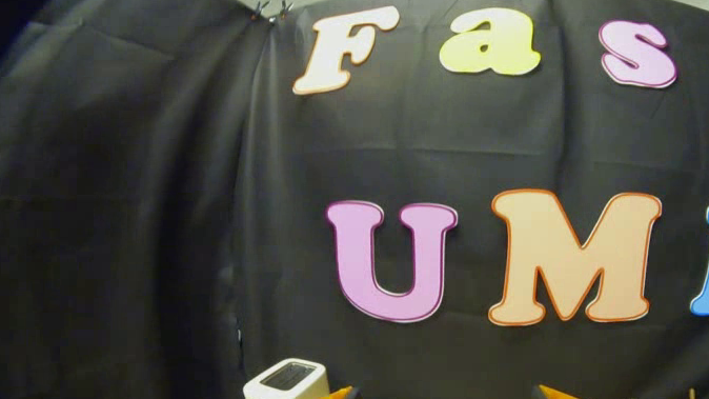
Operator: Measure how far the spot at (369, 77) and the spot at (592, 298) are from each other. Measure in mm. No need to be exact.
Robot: 744
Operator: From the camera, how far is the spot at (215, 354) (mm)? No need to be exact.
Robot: 778
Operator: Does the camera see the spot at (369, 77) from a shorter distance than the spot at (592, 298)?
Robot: no
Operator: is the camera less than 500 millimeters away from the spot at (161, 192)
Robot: no
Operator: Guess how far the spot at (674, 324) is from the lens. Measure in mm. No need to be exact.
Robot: 402
